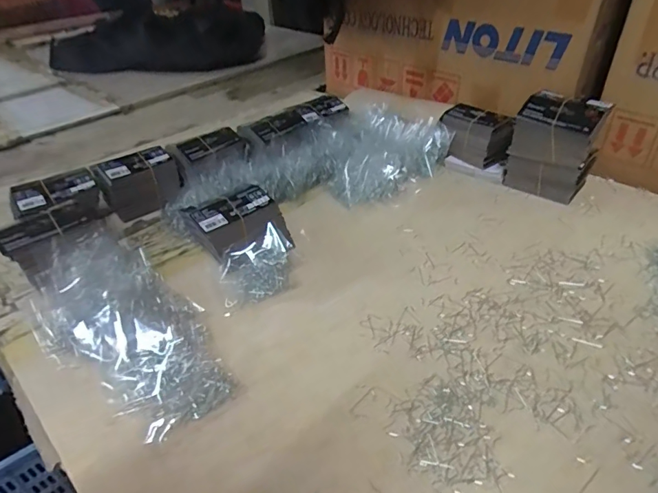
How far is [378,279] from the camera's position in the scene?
1.733ft

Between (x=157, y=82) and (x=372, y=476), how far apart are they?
3.527 ft

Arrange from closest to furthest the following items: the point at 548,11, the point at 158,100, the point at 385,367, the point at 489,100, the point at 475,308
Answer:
the point at 385,367 < the point at 475,308 < the point at 548,11 < the point at 489,100 < the point at 158,100

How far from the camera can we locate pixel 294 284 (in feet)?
1.73

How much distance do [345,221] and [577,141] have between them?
32.3 centimetres

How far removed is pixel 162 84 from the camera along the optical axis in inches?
44.18

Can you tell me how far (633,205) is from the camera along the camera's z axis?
64.4 centimetres

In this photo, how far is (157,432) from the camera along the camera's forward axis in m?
0.38

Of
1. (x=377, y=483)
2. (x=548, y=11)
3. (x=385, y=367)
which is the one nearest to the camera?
(x=377, y=483)

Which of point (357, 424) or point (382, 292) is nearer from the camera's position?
point (357, 424)

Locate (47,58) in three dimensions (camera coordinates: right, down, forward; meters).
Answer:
(-0.750, -0.501, 1.195)

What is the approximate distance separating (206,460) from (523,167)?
565 mm

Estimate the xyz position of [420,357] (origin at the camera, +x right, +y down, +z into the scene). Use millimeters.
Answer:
(90, 109, 438)

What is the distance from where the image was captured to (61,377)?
0.44 meters

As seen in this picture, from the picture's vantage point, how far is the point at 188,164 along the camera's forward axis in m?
0.66

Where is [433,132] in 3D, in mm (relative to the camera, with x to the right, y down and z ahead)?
(172, -186, 732)

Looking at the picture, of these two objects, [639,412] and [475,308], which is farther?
[475,308]

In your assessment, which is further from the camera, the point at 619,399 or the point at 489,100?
the point at 489,100

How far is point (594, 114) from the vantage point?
0.56 meters

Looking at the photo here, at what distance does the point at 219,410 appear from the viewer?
399 millimetres

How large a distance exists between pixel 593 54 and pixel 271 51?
100.6 cm

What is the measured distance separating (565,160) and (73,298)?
63.1 cm

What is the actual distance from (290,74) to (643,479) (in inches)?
43.97
